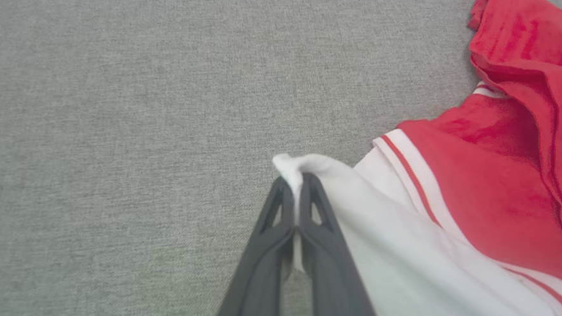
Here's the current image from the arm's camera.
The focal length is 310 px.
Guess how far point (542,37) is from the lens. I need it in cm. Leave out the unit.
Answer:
18.7
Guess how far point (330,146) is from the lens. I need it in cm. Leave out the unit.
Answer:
17.5
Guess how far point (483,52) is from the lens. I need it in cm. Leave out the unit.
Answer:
19.1
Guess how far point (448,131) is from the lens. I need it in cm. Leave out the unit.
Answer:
17.0
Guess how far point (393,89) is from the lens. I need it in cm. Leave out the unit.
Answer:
19.1
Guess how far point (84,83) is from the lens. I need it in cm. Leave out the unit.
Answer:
19.9
